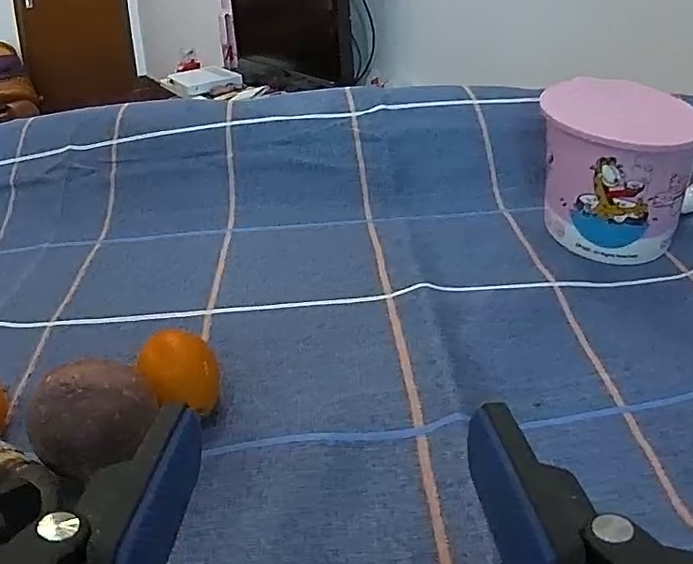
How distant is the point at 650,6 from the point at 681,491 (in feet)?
3.295

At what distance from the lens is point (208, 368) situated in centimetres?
21.6

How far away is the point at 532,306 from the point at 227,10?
228.8 centimetres

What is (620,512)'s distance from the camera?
16.8 centimetres

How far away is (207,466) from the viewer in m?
0.198

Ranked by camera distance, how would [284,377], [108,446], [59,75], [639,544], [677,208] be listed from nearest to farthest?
1. [639,544]
2. [108,446]
3. [284,377]
4. [677,208]
5. [59,75]

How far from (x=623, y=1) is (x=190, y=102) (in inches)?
35.64

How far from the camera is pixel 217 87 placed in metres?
2.027

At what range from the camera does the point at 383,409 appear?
216 mm

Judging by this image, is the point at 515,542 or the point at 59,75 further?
the point at 59,75

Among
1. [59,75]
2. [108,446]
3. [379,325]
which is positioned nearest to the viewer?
[108,446]

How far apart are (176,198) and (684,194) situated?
326 millimetres

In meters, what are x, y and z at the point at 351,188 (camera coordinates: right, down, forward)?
(0.004, -0.062, 0.380)

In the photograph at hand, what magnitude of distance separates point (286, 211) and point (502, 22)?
41.93 inches

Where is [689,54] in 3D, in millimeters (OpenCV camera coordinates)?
(617, -398, 834)

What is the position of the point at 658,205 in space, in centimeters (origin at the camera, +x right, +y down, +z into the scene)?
(17.3, -4.1, 28.2)

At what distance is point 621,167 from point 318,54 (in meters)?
1.508

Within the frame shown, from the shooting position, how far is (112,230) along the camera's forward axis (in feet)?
1.195

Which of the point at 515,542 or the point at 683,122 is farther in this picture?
the point at 683,122

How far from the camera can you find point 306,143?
1.266 ft

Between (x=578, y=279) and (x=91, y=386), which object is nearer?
(x=91, y=386)

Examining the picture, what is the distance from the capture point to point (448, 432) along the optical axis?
0.661 feet

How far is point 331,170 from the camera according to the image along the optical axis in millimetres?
383
